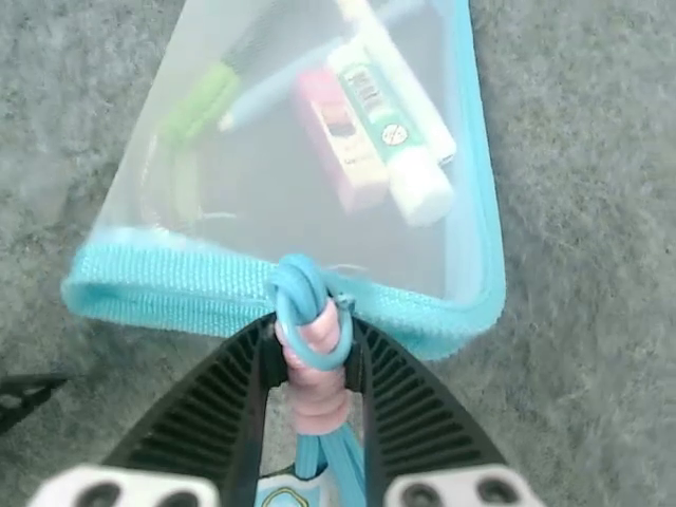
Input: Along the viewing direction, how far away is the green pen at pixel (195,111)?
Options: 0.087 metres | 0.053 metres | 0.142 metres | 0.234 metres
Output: 0.234 metres
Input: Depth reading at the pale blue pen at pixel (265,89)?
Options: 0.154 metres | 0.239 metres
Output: 0.239 metres
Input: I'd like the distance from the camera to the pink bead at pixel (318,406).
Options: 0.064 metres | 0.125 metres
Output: 0.125 metres
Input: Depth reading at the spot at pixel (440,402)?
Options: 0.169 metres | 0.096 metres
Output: 0.096 metres
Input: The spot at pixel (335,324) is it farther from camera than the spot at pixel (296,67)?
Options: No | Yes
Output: No
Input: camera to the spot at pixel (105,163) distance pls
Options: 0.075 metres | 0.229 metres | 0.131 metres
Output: 0.229 metres
